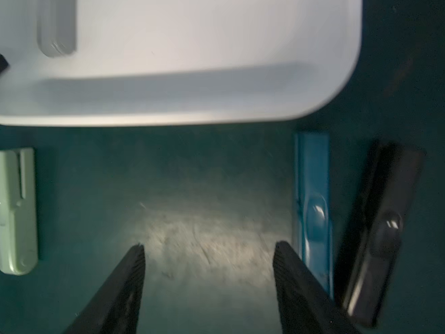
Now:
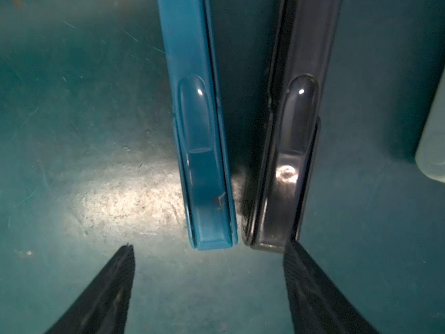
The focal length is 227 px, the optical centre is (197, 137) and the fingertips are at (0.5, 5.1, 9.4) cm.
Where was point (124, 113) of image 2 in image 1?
[255, 198]
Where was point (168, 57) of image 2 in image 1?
[305, 184]
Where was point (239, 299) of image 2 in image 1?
out of view
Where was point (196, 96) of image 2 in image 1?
[318, 210]
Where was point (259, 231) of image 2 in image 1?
[350, 308]
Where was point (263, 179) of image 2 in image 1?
[357, 271]
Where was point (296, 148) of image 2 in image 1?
[384, 257]
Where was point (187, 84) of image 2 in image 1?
[314, 202]
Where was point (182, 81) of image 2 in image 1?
[311, 199]
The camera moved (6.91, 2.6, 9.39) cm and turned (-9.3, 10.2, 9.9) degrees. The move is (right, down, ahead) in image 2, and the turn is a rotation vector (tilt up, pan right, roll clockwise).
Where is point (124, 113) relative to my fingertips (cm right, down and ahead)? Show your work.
Same point in image 1: (255, 198)
Lens distortion: small
Corrected for the turn = (255, 198) rotated by (9.3, -10.2, -9.9) degrees = (218, 152)
Shift in x = 218 − 124 = 94 px
Pixels from centre = 218 − 197 = 21 px
Depth = (focal length × move right − pixels from centre × move ahead) / shift = (227 × 6.91 − 21 × 9.39) / 94 = (1568.57 − 197.19) / 94 = 1371.38 / 94 = 14.6 cm
Right of the camera = (x − centre x) × depth / focal length = (124 − 197) × 14.6 / 227 = -4.7 cm
Down from the camera = (y − centre y) × depth / focal length = (113 − 137) × 14.6 / 227 = -1.5 cm
From the fingertips = (right, down, depth) − fingertips = (-4.7, -1.5, 14.6) − (0.5, 5.1, 9.4) = (-5.2, -6.6, 5.2) cm
Would the fingertips close on that exact spot? no
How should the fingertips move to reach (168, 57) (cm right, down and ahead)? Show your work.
Same point in image 1: (305, 184)
Lens distortion: small
Corrected for the turn = (305, 184) rotated by (9.3, -10.2, -9.9) degrees = (261, 130)
Shift in x = 261 − 168 = 93 px
Pixels from centre = 261 − 197 = 64 px
Depth = (focal length × move right − pixels from centre × move ahead) / shift = (227 × 6.91 − 64 × 9.39) / 93 = (1568.57 − 600.96) / 93 = 967.61 / 93 = 10.4 cm
Right of the camera ≈ -1.4 cm
Down from the camera ≈ -3.4 cm
From the fingertips = (right, down, depth) − fingertips = (-1.4, -3.4, 10.4) − (0.5, 5.1, 9.4) = (-1.9, -8.5, 1.0) cm
Would the fingertips close on that exact spot? no
